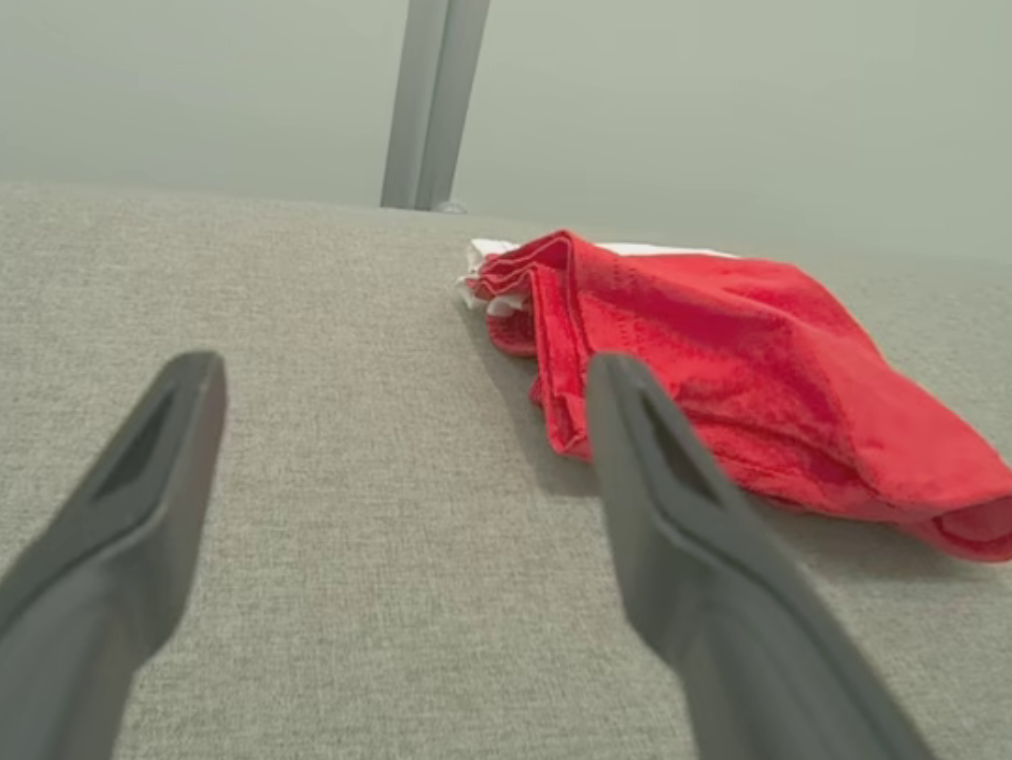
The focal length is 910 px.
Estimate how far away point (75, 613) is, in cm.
7.2
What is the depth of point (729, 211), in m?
0.894
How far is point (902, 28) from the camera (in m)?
0.814
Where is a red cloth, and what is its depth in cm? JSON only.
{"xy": [820, 424], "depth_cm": 28.0}
